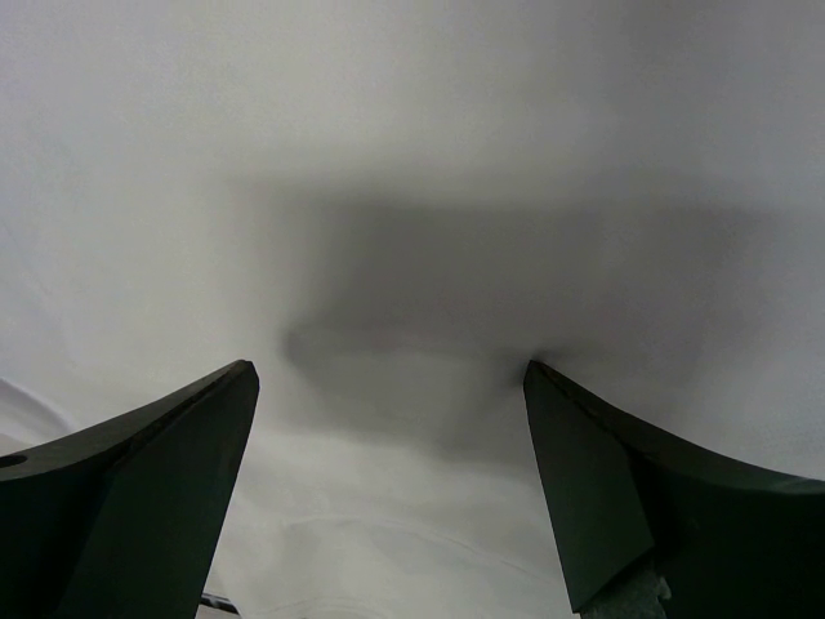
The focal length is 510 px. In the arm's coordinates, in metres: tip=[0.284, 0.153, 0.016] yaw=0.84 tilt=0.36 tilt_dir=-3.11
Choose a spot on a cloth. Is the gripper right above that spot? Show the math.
Cloth: at (391, 200)
Where the gripper would land: (398, 358)
Gap right in the image ≈ 0.000 m
Gap up in the image ≈ 0.052 m
Image right, in the arm's axes = (cos(yaw), sin(yaw)) = (cos(0.84), sin(0.84)) = (0.667, 0.745)
Image up, in the arm's axes = (-sin(yaw), cos(yaw)) = (-0.745, 0.667)
Move = gap right * image right + gap up * image up = 0.000 * (0.667, 0.745) + 0.052 * (-0.745, 0.667) = (-0.039, 0.035) m
New position = tip + move = (0.284, 0.153) + (-0.039, 0.035) = (0.245, 0.188) m
Distance to move = sqrt((-0.039)^2 + 0.035^2) = 0.052 m
Lined up (within 0.02 m)? 0.052 >= 0.02, so no
